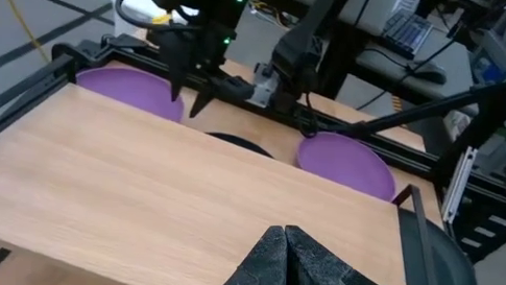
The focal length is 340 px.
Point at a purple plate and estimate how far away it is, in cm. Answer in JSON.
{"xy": [334, 157], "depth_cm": 65.5}
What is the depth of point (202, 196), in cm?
32.2
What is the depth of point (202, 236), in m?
0.292
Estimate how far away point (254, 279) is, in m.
0.069
